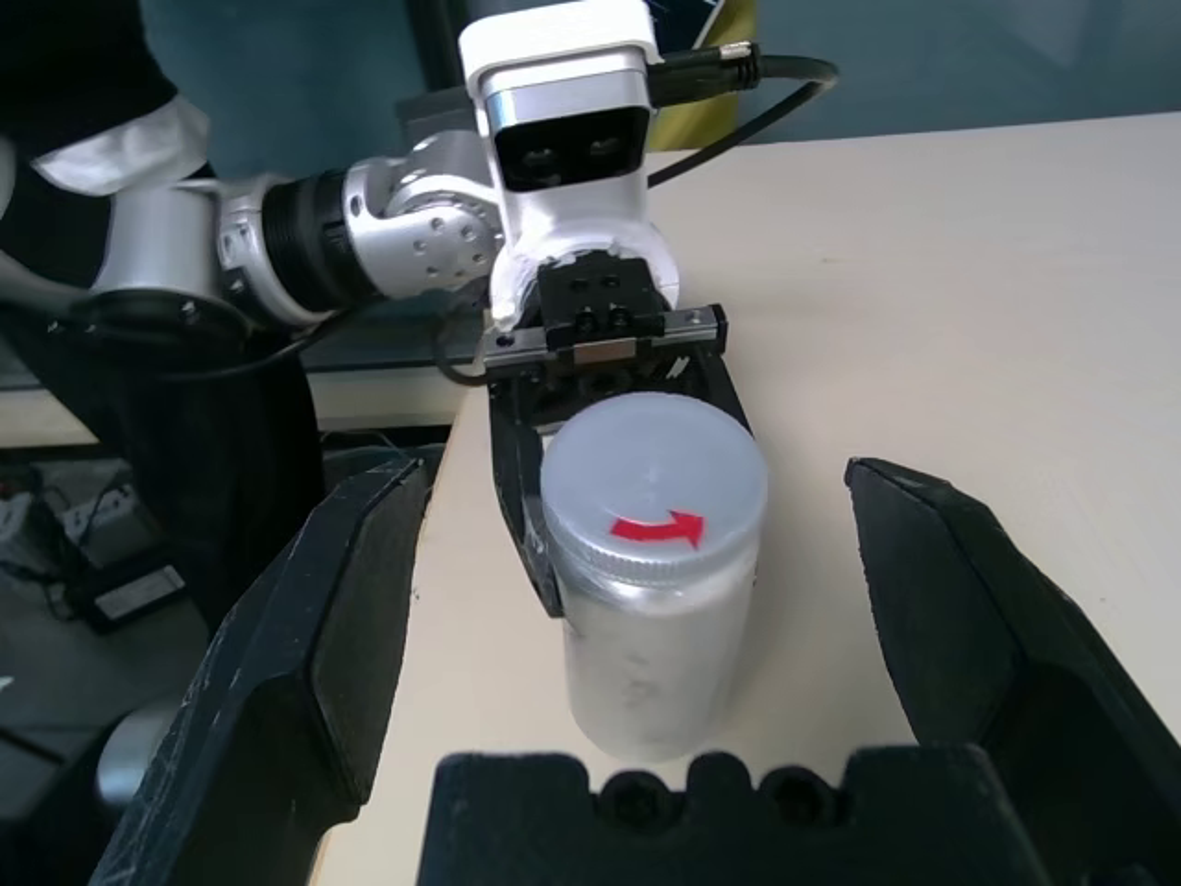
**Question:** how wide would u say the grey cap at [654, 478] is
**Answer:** I'd say 47 millimeters.

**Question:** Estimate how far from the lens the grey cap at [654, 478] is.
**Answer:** Its depth is about 154 millimeters.

